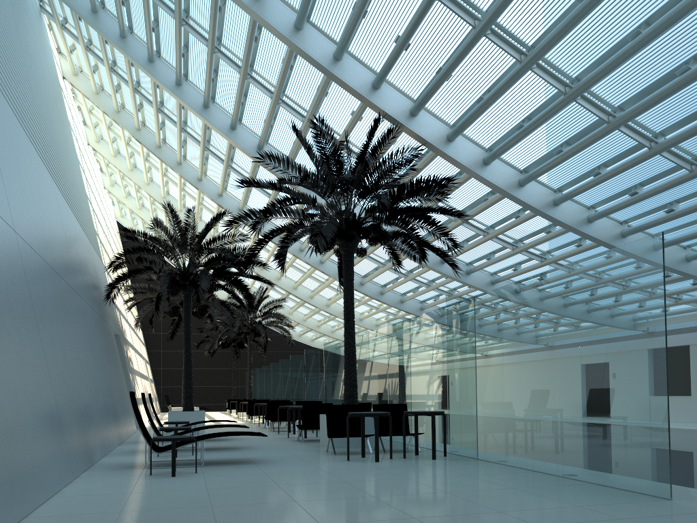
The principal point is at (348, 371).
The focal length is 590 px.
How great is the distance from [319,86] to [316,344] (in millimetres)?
29970

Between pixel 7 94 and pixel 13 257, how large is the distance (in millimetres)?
3983

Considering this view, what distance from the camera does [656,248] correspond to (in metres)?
5.96

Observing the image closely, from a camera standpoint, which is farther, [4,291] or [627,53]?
[627,53]

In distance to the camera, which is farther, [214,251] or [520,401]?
[214,251]

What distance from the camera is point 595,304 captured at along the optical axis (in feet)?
22.5

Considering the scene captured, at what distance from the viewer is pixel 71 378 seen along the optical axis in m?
9.23

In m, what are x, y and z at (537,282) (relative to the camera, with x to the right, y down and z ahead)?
(2.53, -1.20, 7.96)

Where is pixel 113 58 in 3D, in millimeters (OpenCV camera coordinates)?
(-7769, -10337, 19603)

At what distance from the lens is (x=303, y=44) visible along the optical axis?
12.0 m

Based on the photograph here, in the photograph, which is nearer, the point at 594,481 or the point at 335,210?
the point at 594,481

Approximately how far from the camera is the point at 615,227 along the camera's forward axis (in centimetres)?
1388

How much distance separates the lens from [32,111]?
38.7ft

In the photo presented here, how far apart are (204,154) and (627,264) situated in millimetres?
17795

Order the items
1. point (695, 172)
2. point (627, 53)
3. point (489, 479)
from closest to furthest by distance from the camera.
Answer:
point (489, 479), point (627, 53), point (695, 172)

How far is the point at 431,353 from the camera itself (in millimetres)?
11346

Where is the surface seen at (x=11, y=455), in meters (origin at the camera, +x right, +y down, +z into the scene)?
(-3.02, 0.75, 5.32)

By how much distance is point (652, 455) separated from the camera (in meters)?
6.01

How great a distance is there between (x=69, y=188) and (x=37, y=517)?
495 inches

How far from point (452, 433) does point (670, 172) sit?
7097mm

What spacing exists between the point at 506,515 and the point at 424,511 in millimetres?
714

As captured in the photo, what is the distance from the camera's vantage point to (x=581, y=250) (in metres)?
15.3

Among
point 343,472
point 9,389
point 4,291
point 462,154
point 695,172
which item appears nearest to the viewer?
point 9,389
